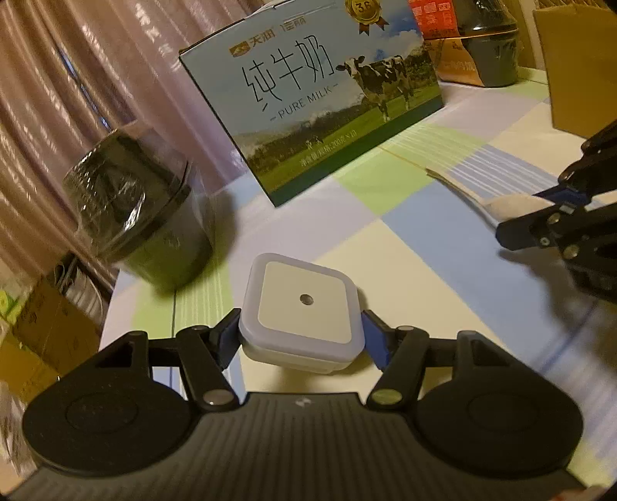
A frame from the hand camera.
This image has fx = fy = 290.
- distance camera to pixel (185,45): 900 mm.
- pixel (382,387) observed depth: 64 mm.
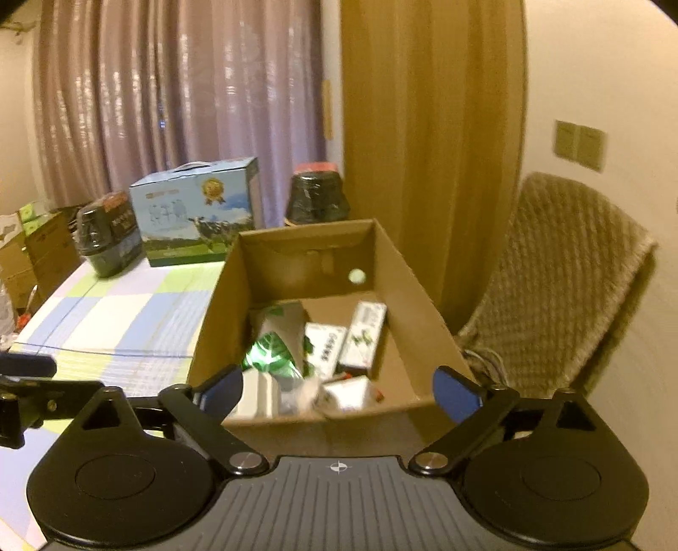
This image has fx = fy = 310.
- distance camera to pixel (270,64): 1190 mm.
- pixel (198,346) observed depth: 228 mm.
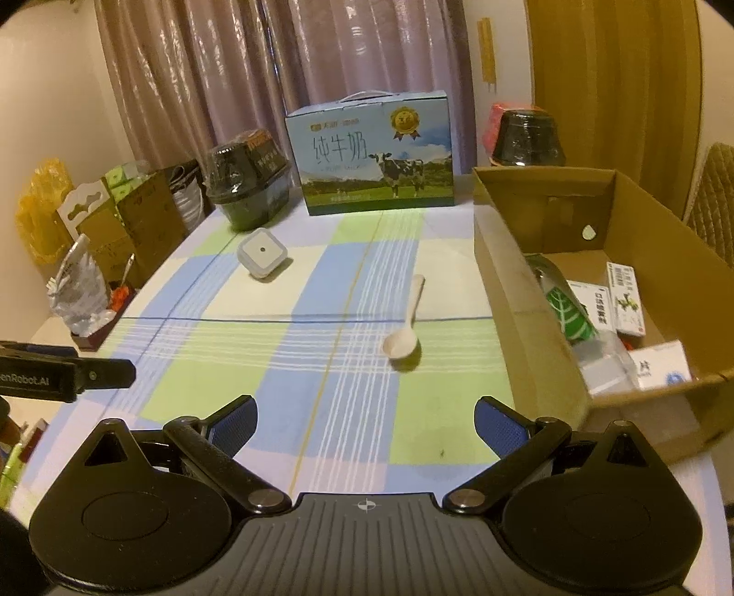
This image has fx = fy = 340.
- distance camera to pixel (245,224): 623 mm.
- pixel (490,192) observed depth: 385 mm.
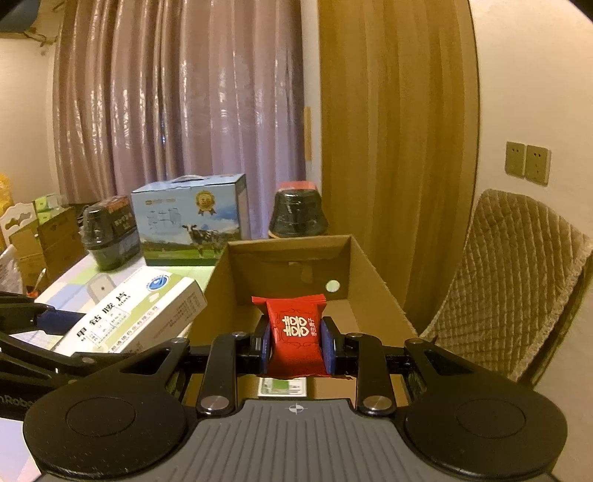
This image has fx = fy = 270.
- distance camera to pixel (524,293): 462 mm.
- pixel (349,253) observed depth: 468 mm.
